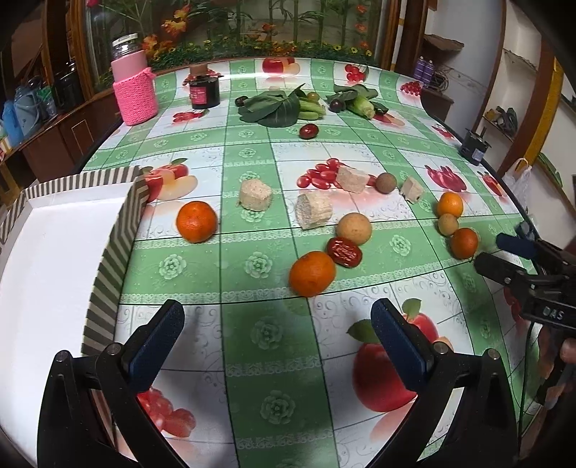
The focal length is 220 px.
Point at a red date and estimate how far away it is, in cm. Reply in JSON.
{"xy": [344, 251], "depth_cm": 15.6}
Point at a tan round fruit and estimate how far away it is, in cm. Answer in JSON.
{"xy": [354, 228], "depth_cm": 16.0}
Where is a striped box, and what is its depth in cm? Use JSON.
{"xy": [119, 230], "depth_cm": 13.8}
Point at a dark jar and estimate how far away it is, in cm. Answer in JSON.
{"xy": [204, 90], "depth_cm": 32.0}
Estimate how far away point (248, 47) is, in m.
0.86
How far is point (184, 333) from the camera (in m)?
0.12
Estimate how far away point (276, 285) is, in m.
0.15
